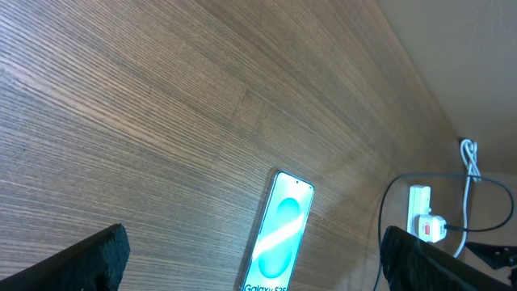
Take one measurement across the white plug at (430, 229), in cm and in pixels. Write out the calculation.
Physical size ≈ 5.1 cm
Endpoints: (418, 229), (445, 229)
Size in the image = 445 - 418 = 27 px
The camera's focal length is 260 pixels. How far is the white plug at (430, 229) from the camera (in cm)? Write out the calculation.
Depth = focal length · physical size / size in the image = 260 · 5.1 / 27 = 49.1 cm
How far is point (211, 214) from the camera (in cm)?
26.0
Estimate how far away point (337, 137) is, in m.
0.385
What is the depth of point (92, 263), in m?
0.075
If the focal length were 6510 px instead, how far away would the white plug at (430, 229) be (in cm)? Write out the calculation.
Depth = focal length · physical size / size in the image = 6510 · 5.1 / 27 = 1229.7 cm
